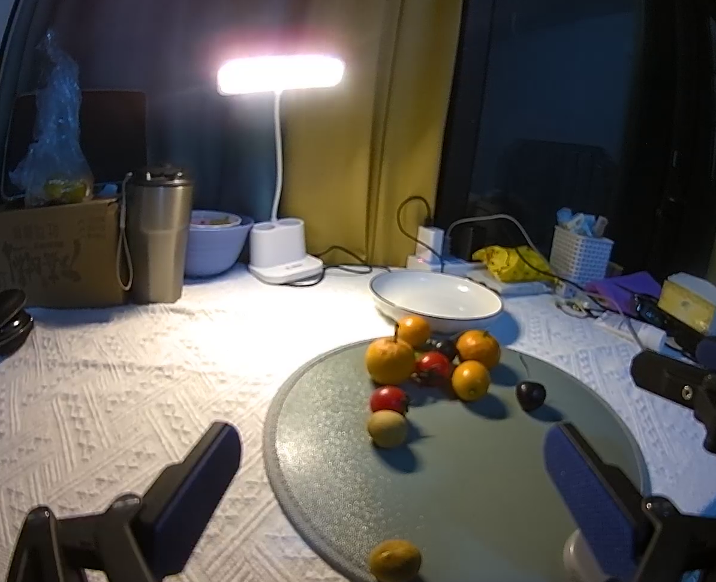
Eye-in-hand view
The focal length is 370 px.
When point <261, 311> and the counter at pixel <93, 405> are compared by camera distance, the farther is point <261, 311>.
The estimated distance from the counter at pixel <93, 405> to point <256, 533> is eighteen centimetres.
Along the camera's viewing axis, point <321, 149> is fifty-five centimetres out.
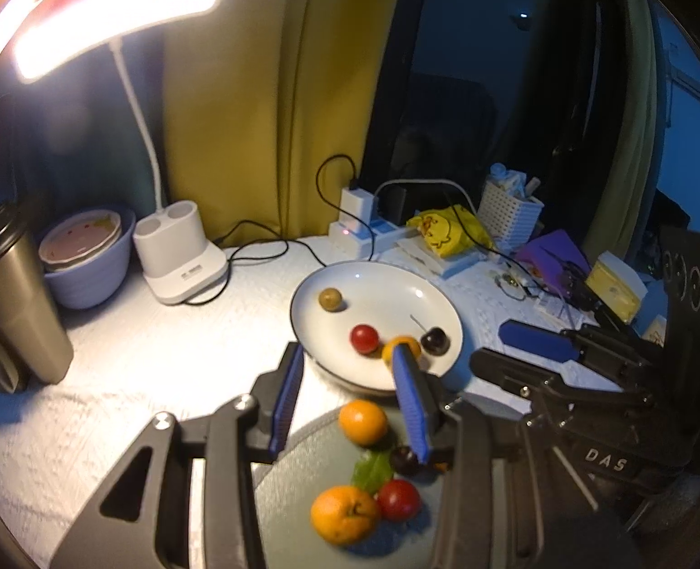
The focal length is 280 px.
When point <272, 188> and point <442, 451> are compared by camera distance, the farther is point <272, 188>.
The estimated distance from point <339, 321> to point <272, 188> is twenty centimetres.
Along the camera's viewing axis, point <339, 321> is twenty-nine centimetres out.
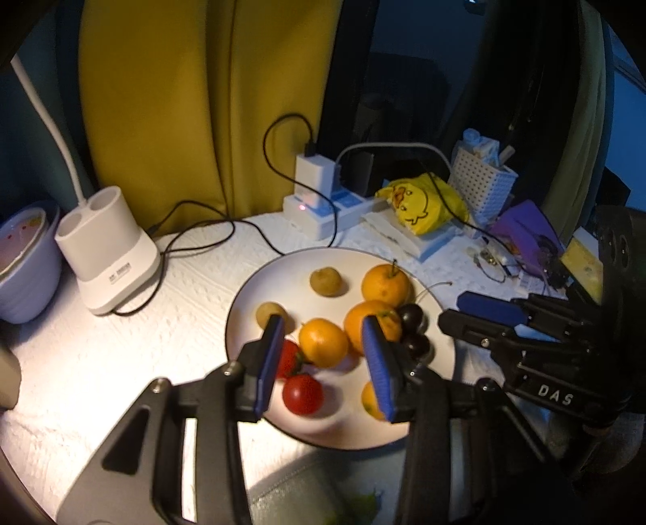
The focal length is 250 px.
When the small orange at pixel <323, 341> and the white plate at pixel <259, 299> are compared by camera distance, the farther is the white plate.
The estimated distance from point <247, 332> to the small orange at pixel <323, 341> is six centimetres.
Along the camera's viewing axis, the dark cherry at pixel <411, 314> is nineteen centimetres out.
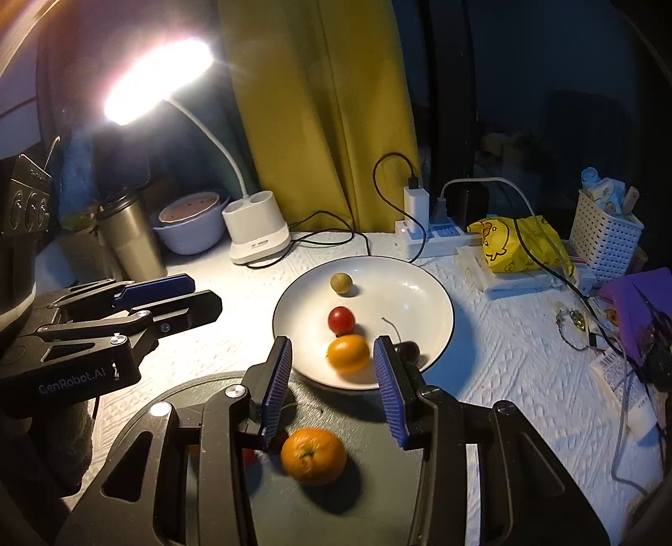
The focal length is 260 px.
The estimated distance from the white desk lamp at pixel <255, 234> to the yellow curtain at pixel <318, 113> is twenty-one centimetres.
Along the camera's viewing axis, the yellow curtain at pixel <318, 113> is thirty centimetres out.
